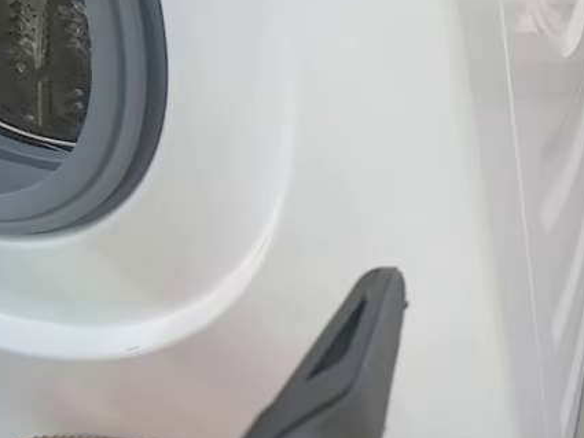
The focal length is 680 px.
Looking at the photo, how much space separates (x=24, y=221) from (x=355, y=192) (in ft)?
0.724

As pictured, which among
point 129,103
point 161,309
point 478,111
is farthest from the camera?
point 161,309

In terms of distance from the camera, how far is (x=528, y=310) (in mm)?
338

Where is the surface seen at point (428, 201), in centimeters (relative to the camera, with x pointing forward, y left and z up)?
(27.3, -5.3, 0.7)

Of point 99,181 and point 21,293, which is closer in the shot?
point 99,181

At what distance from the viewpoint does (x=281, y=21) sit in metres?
0.261

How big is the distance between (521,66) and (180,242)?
0.198 meters

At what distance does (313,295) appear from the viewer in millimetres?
339

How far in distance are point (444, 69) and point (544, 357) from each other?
0.704ft

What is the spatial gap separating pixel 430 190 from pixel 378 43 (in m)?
0.062

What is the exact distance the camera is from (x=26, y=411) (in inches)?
21.42

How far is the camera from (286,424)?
0.264 ft

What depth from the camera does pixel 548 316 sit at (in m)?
0.388

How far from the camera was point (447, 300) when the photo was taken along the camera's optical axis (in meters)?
0.301

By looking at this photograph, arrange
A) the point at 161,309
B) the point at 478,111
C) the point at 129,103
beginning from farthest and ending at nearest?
1. the point at 161,309
2. the point at 129,103
3. the point at 478,111

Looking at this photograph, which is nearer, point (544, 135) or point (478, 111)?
point (478, 111)

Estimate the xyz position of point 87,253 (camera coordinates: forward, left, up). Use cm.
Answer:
(42.9, 10.9, -2.0)

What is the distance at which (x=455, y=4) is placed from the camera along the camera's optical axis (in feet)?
0.731

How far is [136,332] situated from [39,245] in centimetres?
7.2

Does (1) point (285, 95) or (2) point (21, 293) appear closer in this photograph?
(1) point (285, 95)

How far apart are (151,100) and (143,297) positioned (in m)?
0.136

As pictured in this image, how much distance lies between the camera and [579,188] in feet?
1.559

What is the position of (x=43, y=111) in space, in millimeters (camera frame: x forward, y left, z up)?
(690, 209, 93)
